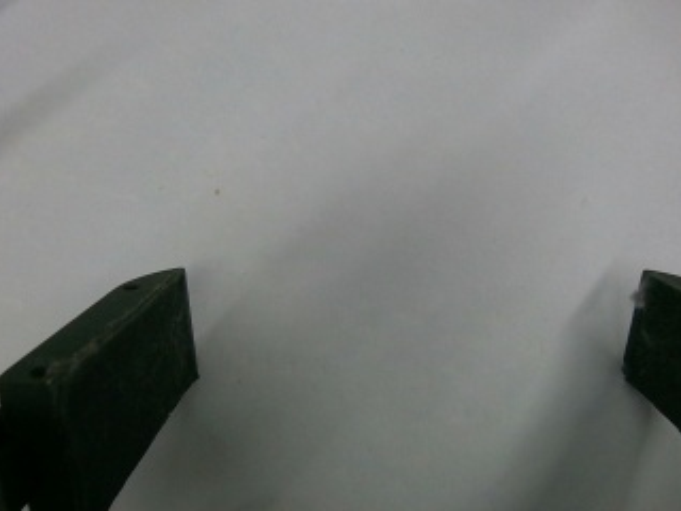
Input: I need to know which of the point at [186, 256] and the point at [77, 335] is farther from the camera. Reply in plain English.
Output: The point at [186, 256].
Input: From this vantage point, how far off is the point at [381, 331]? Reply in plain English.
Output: Somewhere near 10.0 centimeters.
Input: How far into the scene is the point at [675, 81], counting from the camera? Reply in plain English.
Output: About 12.2 centimeters from the camera.
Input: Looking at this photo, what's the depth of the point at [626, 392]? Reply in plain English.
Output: The depth is 9.2 centimeters.
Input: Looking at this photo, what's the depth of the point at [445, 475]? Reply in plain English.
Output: About 8.8 centimeters from the camera.
